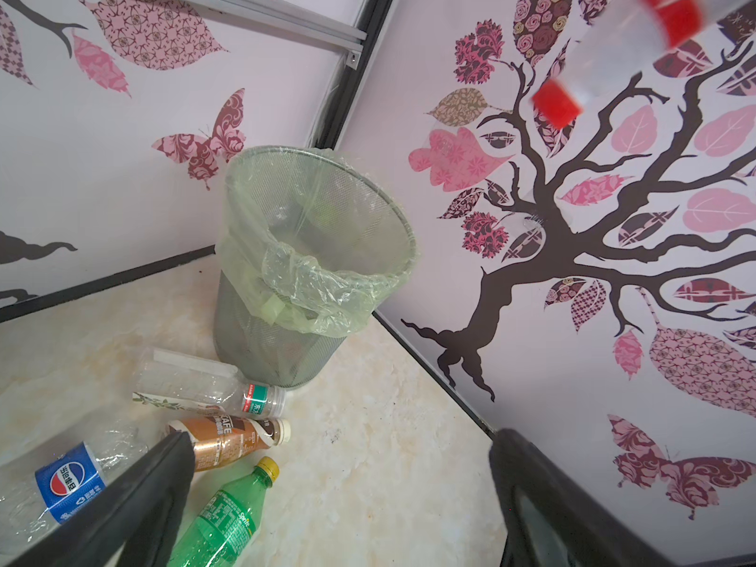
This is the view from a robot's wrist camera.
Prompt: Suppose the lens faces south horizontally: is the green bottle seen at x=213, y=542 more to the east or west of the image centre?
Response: East.

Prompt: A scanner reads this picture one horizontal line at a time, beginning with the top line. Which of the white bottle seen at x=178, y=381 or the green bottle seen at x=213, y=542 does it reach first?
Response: The white bottle.

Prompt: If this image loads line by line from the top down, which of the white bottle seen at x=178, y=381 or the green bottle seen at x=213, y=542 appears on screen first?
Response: The white bottle.

